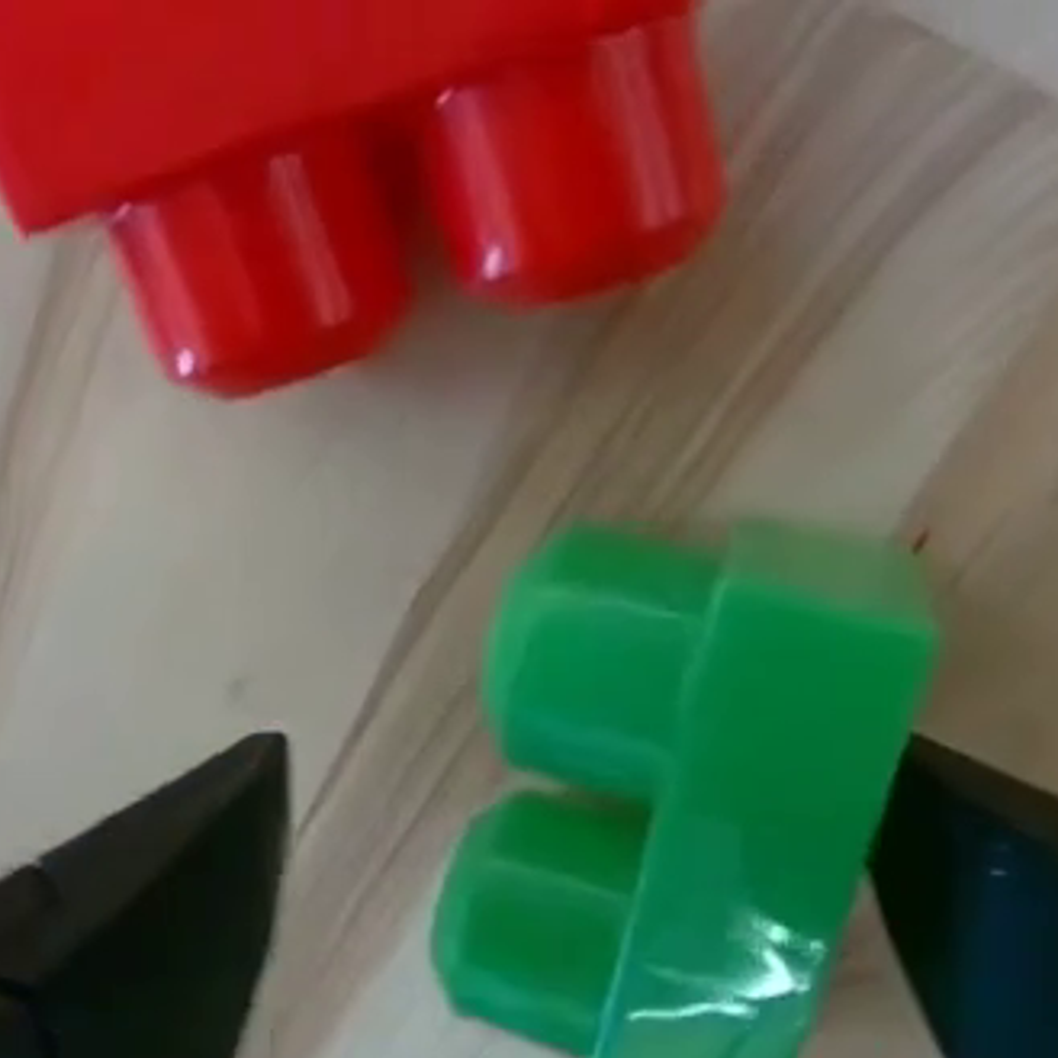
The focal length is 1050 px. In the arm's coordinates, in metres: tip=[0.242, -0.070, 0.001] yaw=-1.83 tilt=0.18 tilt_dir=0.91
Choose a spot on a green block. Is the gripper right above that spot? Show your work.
Green block: pixel (686, 818)
Spot straight below the gripper: (581, 770)
Offset right in the picture ≈ 0.010 m
Offset up in the picture ≈ 0.005 m, ignoring height (the point only appears below the landing spot because of the viewpoint)
Picture right, in the arm's axes = (cos(yaw), sin(yaw)) = (cos(-1.83), sin(-1.83)) = (-0.256, -0.967)
Picture up, in the arm's axes = (-sin(yaw), cos(yaw)) = (0.967, -0.256)
Move = offset right × picture right + offset up × picture up = 0.010 × (-0.256, -0.967) + 0.005 × (0.967, -0.256) = (0.002, -0.011) m
New position = tip + move = (0.242, -0.070) + (0.002, -0.011) = (0.244, -0.081) m
Length of the move = √(0.002² + (-0.011)²) = 0.011 m
Lined up (within 0.02 m)? 0.011 < 0.02, so yes
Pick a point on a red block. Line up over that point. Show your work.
Red block: pixel (332, 133)
Spot straight below the gripper: (581, 770)
Offset right in the picture ≈ -0.021 m
Offset up in the picture ≈ 0.062 m
Picture right, in the arm's axes = (cos(yaw), sin(yaw)) = (cos(-1.83), sin(-1.83)) = (-0.256, -0.967)
Picture up, in the arm's axes = (-sin(yaw), cos(yaw)) = (0.967, -0.256)
Move = offset right × picture right + offset up × picture up = -0.021 × (-0.256, -0.967) + 0.062 × (0.967, -0.256) = (0.065, 0.004) m
New position = tip + move = (0.242, -0.070) + (0.065, 0.004) = (0.307, -0.066) m
Length of the move = √(0.065² + 0.004²) = 0.065 m
Lined up before the move (within 0.02 m)? 0.065 ≥ 0.02, so no
